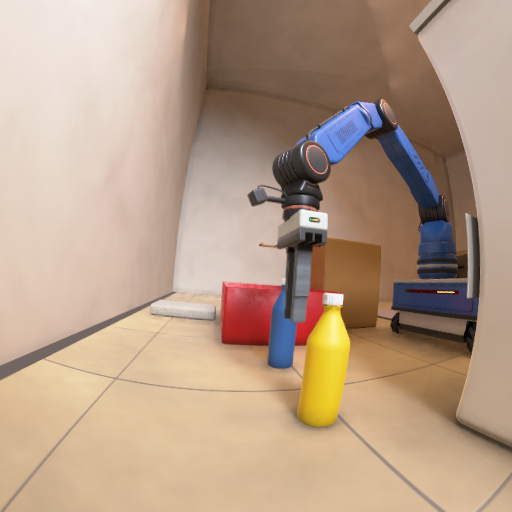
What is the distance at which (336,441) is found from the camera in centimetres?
26.2

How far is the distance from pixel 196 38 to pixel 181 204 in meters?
1.782

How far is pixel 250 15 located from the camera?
1575mm

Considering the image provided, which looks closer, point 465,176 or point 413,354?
point 413,354

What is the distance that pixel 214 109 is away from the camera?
2774 mm

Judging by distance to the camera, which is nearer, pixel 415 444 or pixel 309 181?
pixel 415 444

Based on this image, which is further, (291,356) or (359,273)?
(359,273)

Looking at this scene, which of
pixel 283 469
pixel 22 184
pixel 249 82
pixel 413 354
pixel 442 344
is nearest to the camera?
pixel 283 469

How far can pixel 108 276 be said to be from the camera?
2.803 feet

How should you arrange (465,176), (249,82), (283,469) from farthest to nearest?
(465,176) > (249,82) > (283,469)

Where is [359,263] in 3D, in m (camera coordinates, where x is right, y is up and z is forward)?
(0.539, -0.039, 1.164)

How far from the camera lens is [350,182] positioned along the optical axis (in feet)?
9.954

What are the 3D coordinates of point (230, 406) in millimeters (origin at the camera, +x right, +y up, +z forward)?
(-46, -269, 367)

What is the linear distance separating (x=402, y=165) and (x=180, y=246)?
2324mm

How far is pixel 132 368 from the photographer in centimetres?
45.8

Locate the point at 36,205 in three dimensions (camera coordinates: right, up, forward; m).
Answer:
(-0.509, 0.117, 0.379)

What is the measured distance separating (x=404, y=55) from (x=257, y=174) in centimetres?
245.1

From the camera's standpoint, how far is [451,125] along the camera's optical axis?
258.0cm

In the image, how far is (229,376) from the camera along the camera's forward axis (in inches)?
19.90

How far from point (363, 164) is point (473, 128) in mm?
3305

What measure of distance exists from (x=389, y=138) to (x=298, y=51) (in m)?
2.432

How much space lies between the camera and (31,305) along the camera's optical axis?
0.378m

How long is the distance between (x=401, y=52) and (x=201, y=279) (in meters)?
3.594
